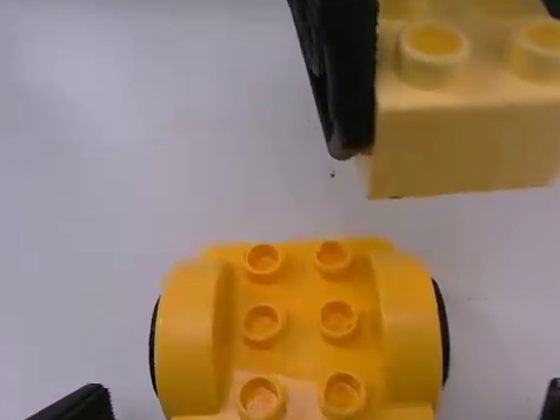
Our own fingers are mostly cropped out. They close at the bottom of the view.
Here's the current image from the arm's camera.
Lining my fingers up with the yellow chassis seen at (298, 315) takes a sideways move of 6 millimetres to the left.
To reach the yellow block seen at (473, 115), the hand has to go right.
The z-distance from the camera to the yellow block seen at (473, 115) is 63 millimetres.
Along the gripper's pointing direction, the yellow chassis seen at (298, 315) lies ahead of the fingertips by 14 millimetres.
